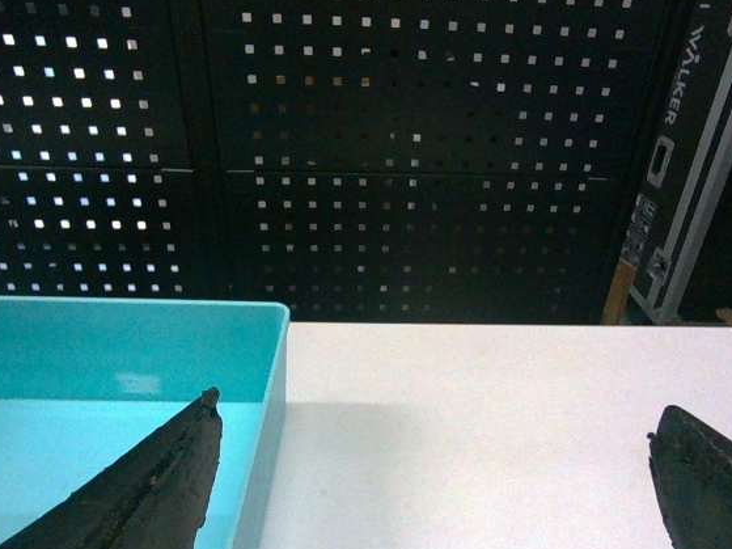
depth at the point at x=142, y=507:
7.3 centimetres
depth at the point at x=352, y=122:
73.2 centimetres
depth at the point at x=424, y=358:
51.3 centimetres
